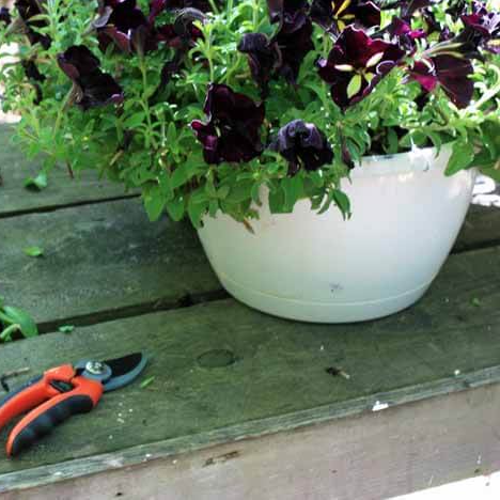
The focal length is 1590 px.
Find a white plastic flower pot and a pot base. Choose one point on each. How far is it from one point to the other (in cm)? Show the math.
White plastic flower pot: pixel (347, 248), depth ~ 148.9 cm
Pot base: pixel (321, 308), depth ~ 154.0 cm
Difference across the image ~ 6.2 cm
Depth difference = 154.0 - 148.9 = 5.1 cm
Straight-line distance = sqrt(difference across the image**2 + depth difference**2) = sqrt(6.2**2 + 5.1**2) = 8.0 cm
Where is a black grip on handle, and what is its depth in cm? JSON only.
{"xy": [50, 421], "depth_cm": 140.5}
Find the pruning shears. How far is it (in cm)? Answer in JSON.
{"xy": [55, 401], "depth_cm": 142.0}
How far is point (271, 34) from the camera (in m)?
1.32
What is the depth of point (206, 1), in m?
1.39
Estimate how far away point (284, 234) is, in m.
1.50
